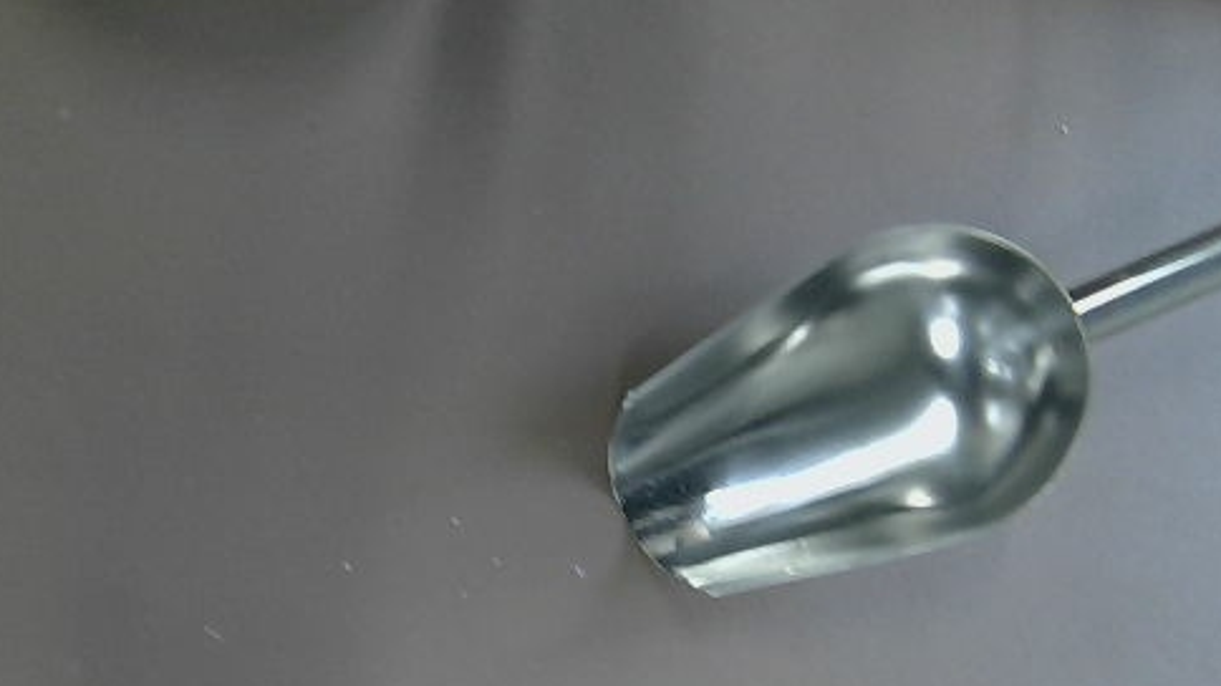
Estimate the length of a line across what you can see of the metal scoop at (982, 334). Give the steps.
True span ≈ 8.3 cm
Edges: (918, 228), (1059, 461)
Apparent span = √((1059 - 918)² + (461 - 228)²) = 272 px
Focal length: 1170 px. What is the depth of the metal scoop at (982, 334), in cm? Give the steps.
Depth = focal length · true span / apparent span = 1170 · 8.3 / 272 = 35.7 cm
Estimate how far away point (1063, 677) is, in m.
0.400
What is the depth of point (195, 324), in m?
0.376
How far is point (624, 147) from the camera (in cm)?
38.9
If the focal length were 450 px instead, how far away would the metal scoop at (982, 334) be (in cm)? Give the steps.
Depth = focal length · true span / apparent span = 450 · 8.3 / 272 = 13.7 cm
